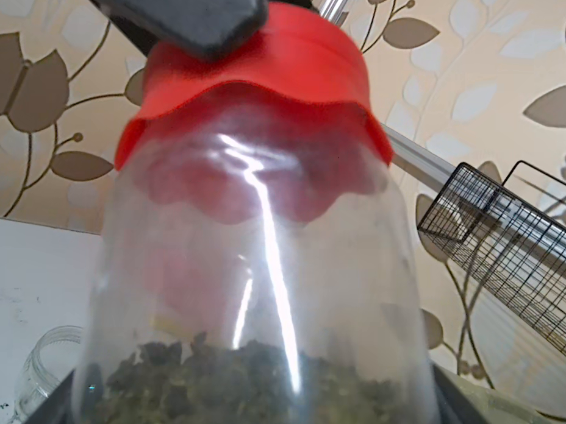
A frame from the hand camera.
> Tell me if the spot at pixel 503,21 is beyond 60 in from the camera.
Nope
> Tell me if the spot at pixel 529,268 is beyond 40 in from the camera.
Nope
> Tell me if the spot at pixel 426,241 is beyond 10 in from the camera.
Yep
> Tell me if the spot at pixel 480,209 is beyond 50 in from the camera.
Nope
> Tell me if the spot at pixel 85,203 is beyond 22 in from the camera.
Yep
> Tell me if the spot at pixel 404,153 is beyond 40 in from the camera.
Nope
